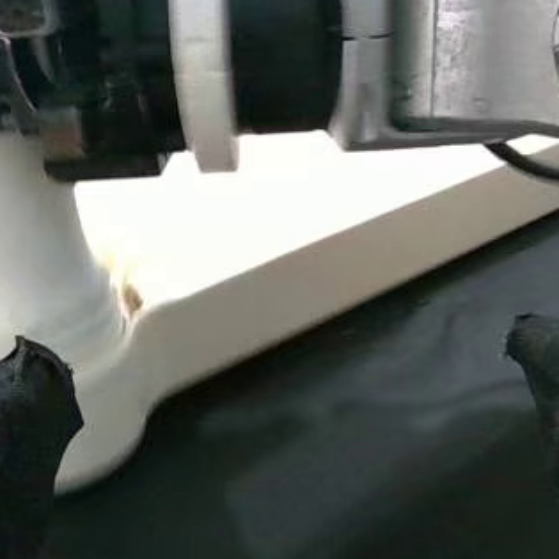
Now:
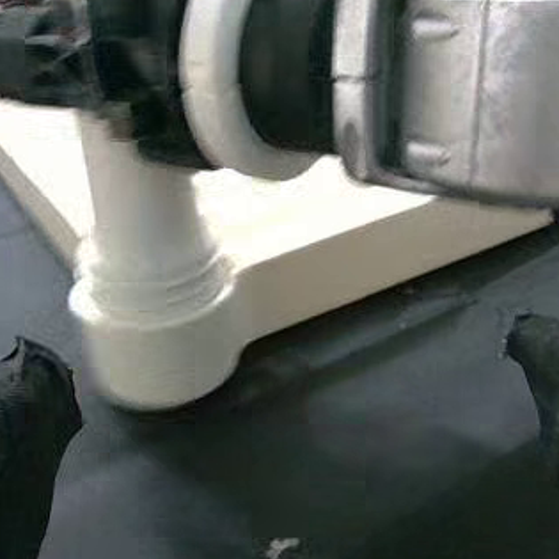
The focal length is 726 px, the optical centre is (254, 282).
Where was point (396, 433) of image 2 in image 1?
[338, 460]
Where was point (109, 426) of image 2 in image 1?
hidden
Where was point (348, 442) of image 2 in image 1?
[287, 472]
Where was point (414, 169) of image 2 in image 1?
moved
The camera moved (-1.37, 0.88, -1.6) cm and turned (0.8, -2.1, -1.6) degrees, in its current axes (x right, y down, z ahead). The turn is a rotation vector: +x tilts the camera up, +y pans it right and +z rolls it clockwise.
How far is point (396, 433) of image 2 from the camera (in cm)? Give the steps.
Same point in image 1: (338, 460)
Lens distortion: small
With the camera's turn undone = (338, 460) rotated by (-0.8, 2.1, 1.6) degrees = (360, 474)
Shift in y = 474 - 433 = 41 px
Pixels from centre = 474 - 282 = 192 px
Depth = (focal length * move down - pixels from centre * move ahead) / shift = (726 * 0.88 - 192 * (-1.6)) / 41 = (638.88 - (-307.2)) / 41 = 946.08 / 41 = 23.1 cm
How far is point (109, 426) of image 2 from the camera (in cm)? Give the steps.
Same point in image 1: hidden, so can't triangulate
Depth by eye: about 24.6 cm
